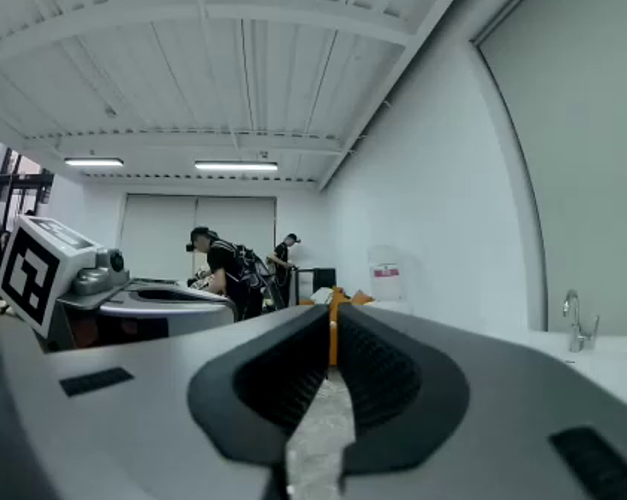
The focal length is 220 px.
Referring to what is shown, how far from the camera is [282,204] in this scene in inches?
179.41

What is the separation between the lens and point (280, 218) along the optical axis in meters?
4.548

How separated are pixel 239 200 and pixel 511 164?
14.812ft

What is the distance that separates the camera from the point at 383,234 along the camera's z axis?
2.261 metres

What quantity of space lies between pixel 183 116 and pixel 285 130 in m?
1.328

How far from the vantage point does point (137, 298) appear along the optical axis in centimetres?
16.9

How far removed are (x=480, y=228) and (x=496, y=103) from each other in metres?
0.737

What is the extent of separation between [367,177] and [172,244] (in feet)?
13.031

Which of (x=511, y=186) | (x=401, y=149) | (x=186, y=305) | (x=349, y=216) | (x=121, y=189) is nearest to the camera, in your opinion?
(x=186, y=305)

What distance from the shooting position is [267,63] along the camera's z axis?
154.3 cm

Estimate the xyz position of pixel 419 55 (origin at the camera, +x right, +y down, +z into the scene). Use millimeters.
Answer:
(862, -1546, 1270)

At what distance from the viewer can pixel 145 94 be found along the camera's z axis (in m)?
1.791

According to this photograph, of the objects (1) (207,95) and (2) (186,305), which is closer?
(2) (186,305)

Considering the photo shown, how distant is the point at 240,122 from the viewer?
97.41 inches

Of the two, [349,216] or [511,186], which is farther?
[349,216]

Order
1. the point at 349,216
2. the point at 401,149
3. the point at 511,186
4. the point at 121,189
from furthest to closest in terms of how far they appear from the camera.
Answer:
1. the point at 121,189
2. the point at 349,216
3. the point at 401,149
4. the point at 511,186

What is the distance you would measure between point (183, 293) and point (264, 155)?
11.832 ft

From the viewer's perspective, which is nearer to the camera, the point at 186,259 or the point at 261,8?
the point at 261,8

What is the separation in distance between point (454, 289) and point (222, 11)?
7.633ft

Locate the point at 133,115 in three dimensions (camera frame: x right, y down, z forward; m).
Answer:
(-2.364, -1.562, 2.126)

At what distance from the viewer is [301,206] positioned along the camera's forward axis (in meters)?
4.601

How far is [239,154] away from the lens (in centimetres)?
333.9

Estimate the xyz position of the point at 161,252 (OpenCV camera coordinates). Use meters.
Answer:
(-3.062, 0.160, 4.206)
